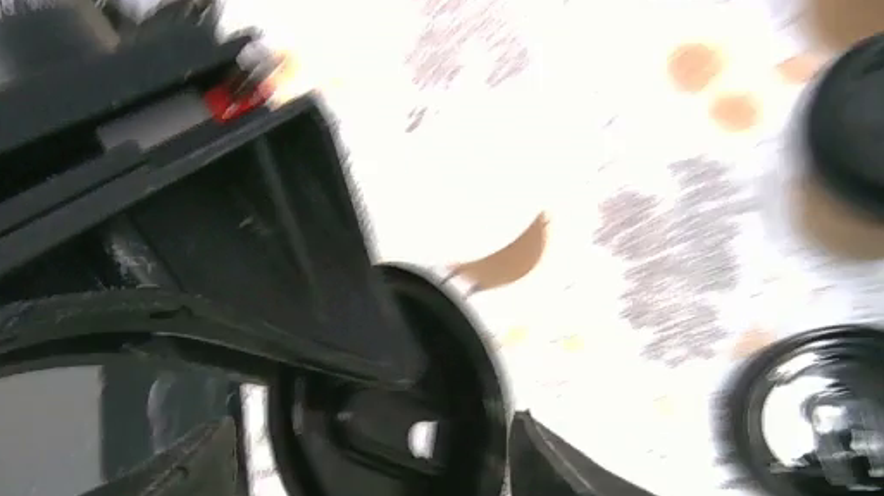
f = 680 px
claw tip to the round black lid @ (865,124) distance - 26.1 centimetres
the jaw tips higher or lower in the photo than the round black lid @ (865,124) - lower
